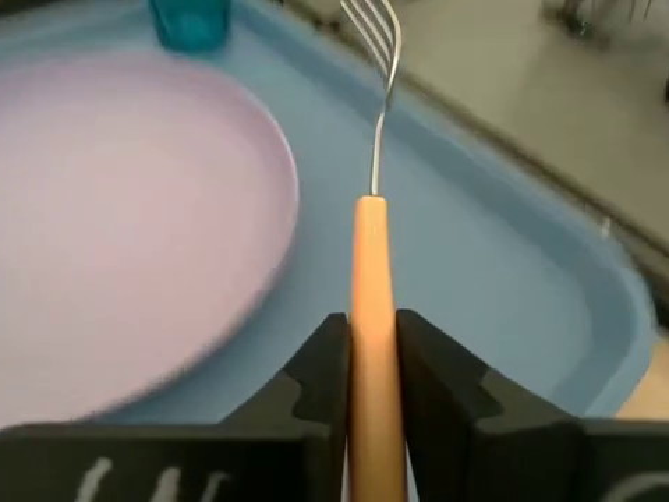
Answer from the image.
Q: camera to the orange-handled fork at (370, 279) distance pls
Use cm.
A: ~10.5 centimetres
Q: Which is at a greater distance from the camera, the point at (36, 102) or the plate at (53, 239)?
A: the point at (36, 102)
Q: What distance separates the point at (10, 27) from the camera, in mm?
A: ~324 millimetres
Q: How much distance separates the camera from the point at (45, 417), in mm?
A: ~174 millimetres
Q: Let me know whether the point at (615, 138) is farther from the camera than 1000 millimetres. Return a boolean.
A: true
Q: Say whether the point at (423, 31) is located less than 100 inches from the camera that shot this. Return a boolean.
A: true
